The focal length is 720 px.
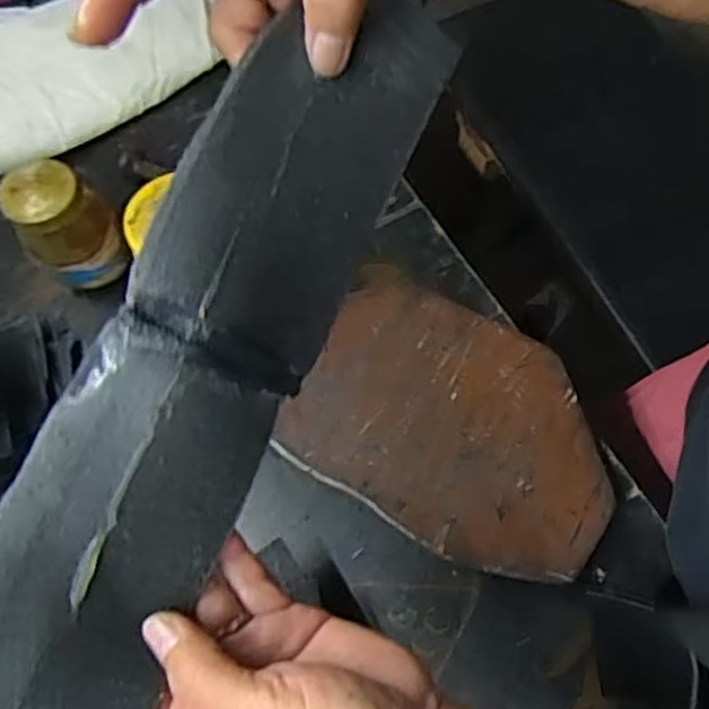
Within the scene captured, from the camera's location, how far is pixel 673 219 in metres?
0.755

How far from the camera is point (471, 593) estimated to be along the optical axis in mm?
479

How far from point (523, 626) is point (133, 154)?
505mm

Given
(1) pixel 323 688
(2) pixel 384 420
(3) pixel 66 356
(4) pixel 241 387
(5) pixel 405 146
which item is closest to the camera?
(1) pixel 323 688

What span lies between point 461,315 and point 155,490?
1.077 ft

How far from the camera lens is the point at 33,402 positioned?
1.866 feet

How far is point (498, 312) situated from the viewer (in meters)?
0.572

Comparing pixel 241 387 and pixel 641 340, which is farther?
pixel 641 340

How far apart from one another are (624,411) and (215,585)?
0.470 metres

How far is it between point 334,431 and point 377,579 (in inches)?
4.36

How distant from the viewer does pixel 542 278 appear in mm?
1339

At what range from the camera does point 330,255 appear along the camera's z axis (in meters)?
0.323

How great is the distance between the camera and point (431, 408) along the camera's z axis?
52.9 cm

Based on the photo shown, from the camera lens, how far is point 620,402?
665 millimetres

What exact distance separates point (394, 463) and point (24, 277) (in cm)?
35.2

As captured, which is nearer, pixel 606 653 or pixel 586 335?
pixel 606 653

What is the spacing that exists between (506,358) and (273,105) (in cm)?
28.2

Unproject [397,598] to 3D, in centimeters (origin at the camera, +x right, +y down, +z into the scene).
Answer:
(3.1, 17.0, 48.9)

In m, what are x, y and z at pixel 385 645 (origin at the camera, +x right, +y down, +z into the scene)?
(0.013, 0.119, 0.286)

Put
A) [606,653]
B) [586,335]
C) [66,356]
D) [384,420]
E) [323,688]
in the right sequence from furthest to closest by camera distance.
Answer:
[586,335], [66,356], [384,420], [606,653], [323,688]

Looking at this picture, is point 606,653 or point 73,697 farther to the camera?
point 606,653

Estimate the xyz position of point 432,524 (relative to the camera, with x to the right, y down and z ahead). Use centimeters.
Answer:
(5.5, 11.8, 48.8)

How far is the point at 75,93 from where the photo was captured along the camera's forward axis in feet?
2.332
